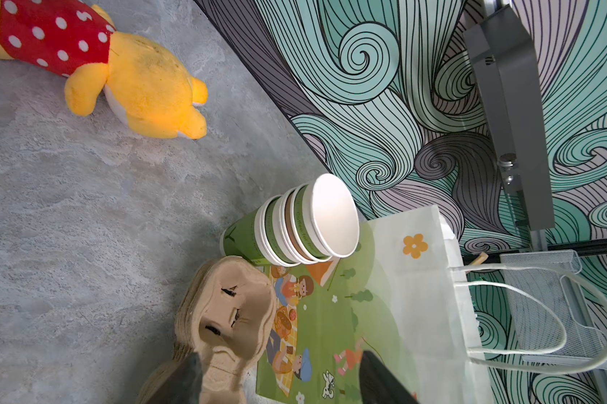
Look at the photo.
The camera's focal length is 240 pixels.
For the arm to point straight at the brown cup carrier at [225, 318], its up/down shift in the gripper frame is 0.149 metres down.
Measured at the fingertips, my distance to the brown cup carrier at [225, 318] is 0.231 metres.
